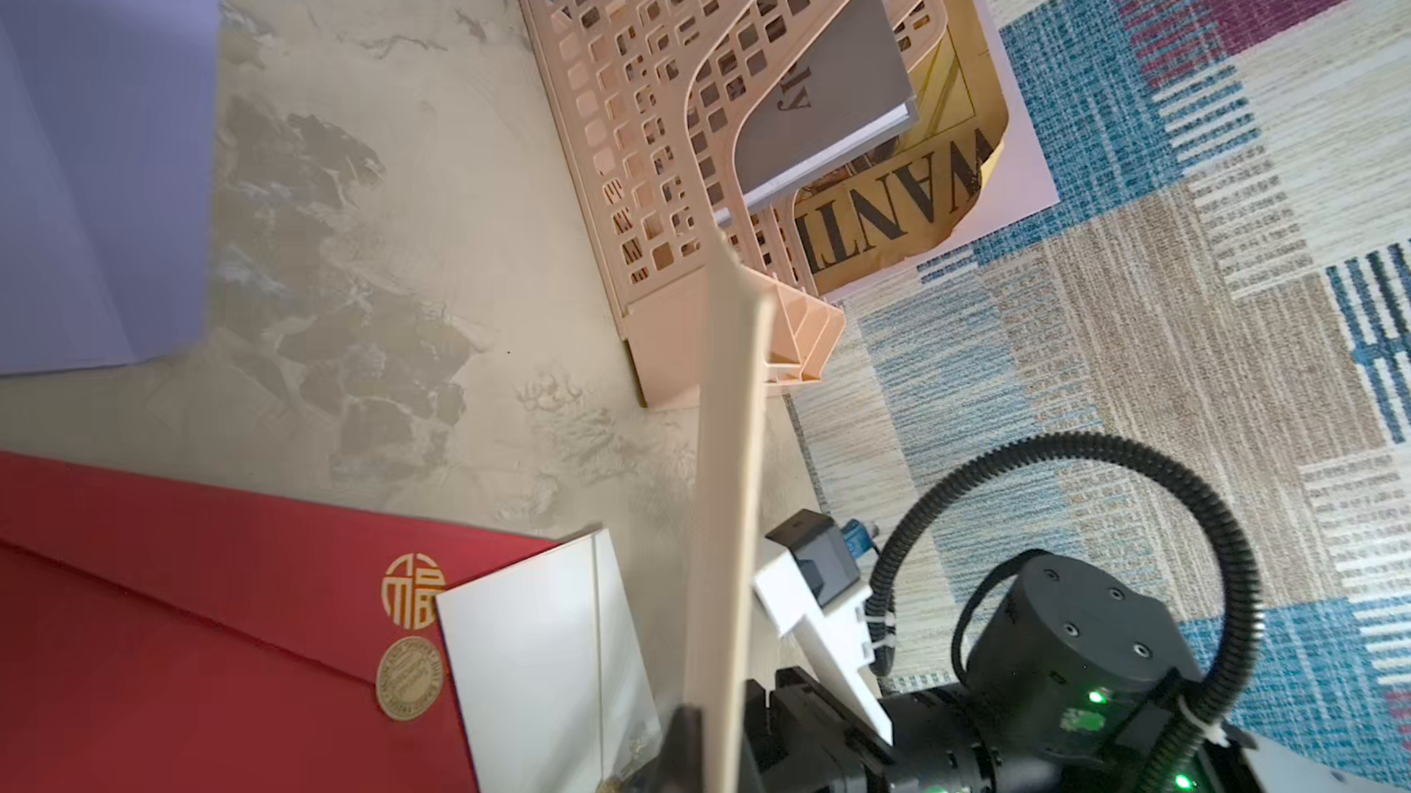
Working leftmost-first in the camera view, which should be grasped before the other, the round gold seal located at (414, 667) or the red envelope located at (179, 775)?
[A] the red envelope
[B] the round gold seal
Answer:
A
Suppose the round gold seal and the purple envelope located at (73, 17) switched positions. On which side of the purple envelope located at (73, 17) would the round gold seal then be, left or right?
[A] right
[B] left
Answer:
B
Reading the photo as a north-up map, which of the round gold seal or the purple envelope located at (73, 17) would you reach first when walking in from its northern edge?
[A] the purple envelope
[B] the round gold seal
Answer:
A
